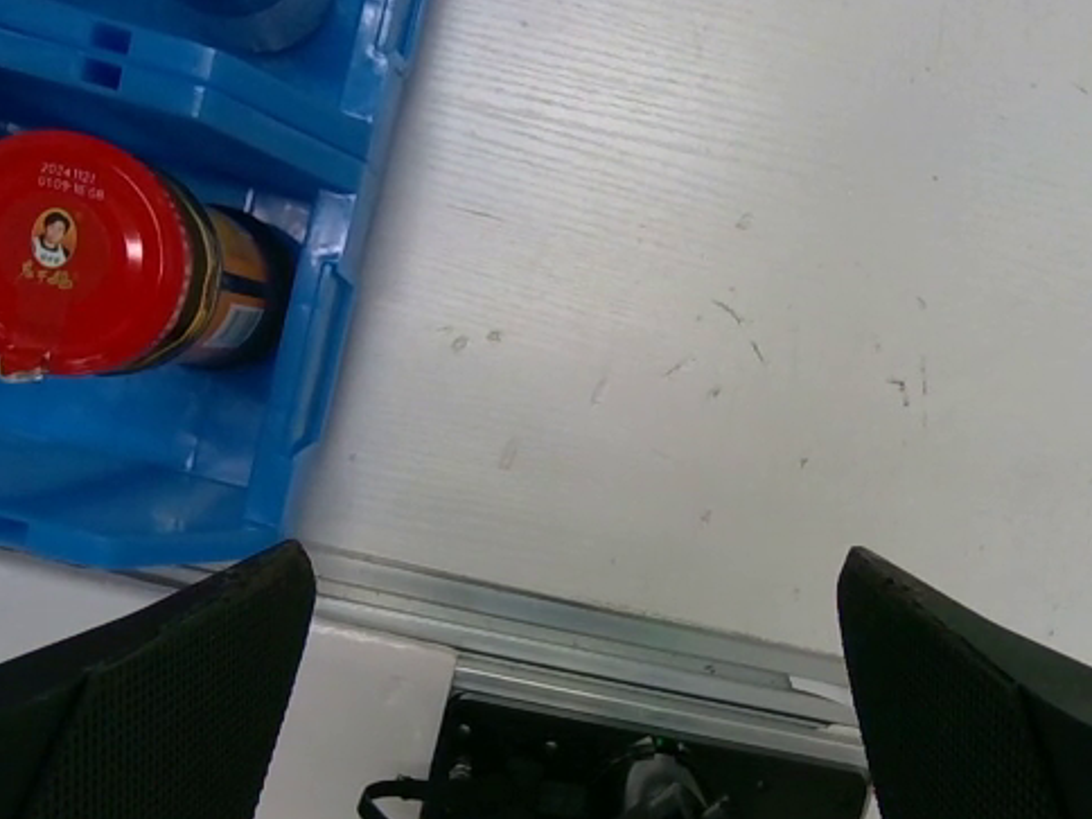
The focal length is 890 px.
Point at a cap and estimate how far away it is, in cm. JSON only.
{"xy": [59, 240], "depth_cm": 23.3}
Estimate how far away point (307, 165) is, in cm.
29.5
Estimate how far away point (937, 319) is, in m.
0.40
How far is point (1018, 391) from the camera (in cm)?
40.1
